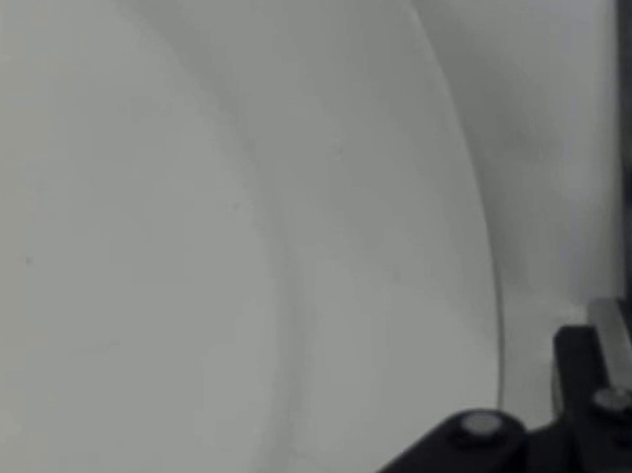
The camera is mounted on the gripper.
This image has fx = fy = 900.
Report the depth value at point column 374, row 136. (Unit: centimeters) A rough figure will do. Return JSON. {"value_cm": 17}
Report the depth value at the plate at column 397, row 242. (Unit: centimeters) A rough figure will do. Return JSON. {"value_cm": 17}
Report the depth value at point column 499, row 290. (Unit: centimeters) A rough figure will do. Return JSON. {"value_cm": 17}
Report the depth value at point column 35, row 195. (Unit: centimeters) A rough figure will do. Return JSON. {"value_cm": 20}
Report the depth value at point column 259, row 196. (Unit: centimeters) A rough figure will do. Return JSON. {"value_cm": 18}
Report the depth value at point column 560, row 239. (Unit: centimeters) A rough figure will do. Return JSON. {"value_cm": 17}
